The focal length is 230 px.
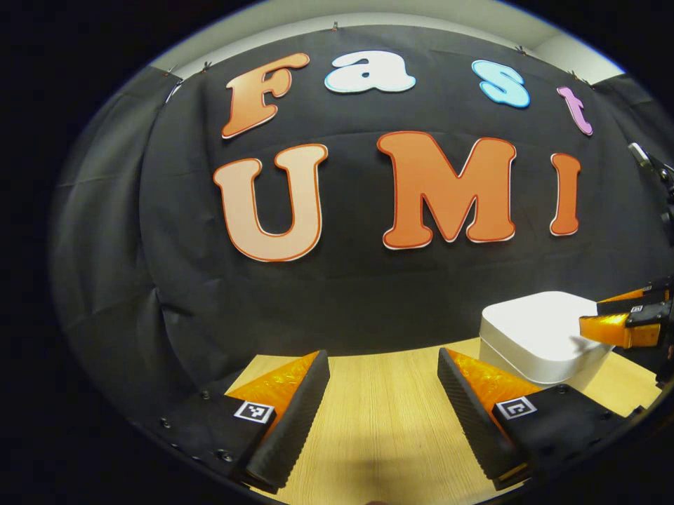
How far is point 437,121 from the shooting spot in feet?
1.376

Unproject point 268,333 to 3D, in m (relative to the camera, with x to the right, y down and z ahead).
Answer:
(-0.211, 0.266, 0.607)

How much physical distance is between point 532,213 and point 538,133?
0.298 m

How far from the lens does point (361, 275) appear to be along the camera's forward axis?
1.750ft

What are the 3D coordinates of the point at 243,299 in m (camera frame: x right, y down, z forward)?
(-0.267, 0.143, 0.581)

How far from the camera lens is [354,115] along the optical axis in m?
0.438

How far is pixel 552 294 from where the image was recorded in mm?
278

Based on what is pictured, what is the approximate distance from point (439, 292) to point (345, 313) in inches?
10.06

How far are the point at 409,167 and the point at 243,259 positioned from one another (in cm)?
47.5

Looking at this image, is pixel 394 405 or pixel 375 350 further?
pixel 375 350

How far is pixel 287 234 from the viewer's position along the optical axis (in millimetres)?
510

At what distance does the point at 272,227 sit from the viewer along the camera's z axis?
0.510 meters

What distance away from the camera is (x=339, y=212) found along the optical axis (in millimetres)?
490

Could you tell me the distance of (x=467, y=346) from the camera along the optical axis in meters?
0.556

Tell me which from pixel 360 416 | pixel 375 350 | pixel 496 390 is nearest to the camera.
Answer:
pixel 496 390

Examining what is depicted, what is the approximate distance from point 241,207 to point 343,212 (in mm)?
249

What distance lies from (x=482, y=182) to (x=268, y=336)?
754mm

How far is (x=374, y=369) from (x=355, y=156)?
650 millimetres

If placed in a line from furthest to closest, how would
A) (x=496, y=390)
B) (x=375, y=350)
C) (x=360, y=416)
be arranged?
(x=375, y=350) > (x=360, y=416) > (x=496, y=390)

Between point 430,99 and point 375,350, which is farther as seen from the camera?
point 375,350

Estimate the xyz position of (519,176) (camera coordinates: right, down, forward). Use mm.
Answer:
(469, -239, 416)

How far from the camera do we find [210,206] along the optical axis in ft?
1.721
